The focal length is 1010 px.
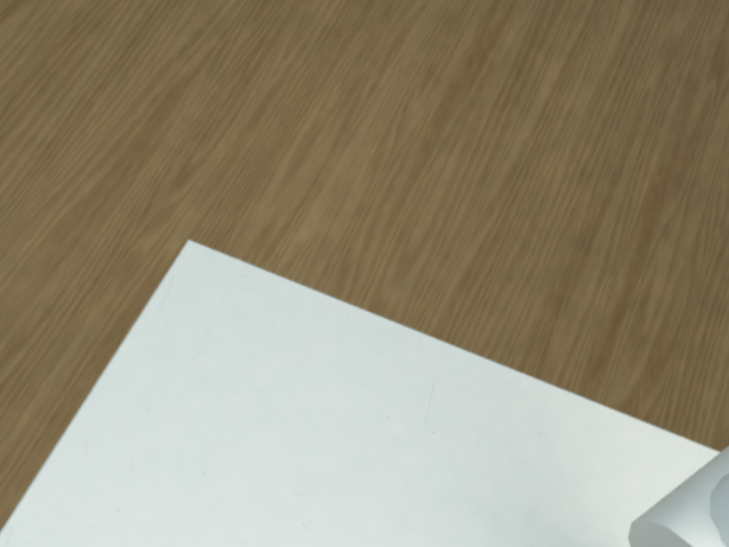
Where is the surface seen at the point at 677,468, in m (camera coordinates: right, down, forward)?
(0.186, 0.116, 0.597)

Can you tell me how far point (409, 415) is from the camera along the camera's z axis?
608 mm

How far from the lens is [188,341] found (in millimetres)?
629

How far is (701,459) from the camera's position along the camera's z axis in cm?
60.1

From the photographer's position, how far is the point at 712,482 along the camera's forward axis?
1.205ft

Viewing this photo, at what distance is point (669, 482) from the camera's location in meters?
0.593

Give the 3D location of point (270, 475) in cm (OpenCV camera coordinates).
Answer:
(-5.5, 11.7, 58.5)

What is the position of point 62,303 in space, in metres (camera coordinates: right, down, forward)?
(-0.493, 0.048, 1.649)

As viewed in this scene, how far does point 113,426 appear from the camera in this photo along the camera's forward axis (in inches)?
23.53

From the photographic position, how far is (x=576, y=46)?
6.550 feet

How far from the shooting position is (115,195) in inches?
69.53

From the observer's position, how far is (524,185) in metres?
1.812
